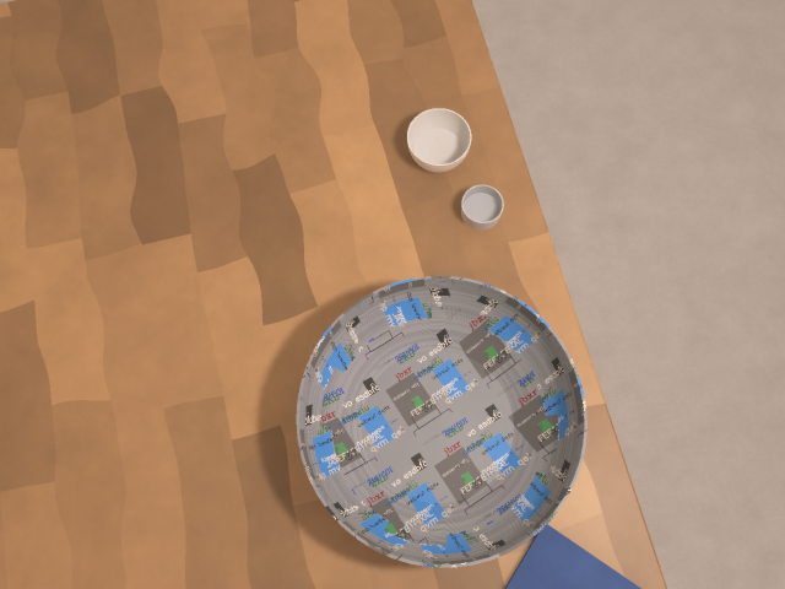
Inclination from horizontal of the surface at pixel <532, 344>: 60 degrees
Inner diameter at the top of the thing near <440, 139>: 5.7 cm
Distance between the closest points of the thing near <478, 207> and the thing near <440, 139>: 2.6 cm
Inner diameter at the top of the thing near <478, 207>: 3.6 cm
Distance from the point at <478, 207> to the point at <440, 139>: 8.1 cm
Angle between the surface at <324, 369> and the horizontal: 63 degrees
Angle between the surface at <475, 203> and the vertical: 89 degrees
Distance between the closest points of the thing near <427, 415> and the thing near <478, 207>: 8.1 cm
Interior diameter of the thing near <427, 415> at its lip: 21.8 cm
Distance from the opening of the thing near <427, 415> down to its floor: 6.6 cm
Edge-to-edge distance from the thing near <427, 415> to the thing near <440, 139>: 12.6 cm
